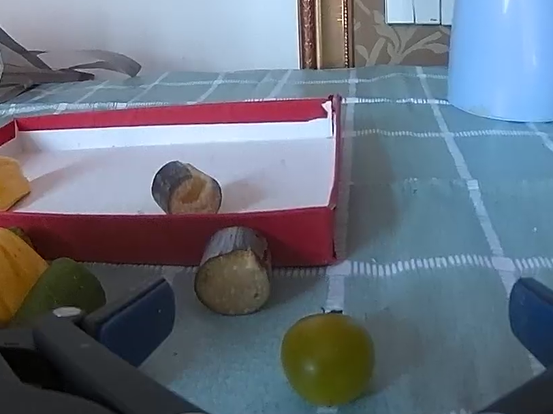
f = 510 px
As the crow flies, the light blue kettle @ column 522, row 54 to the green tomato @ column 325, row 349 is 40 cm.
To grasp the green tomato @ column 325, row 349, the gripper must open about 3 cm.
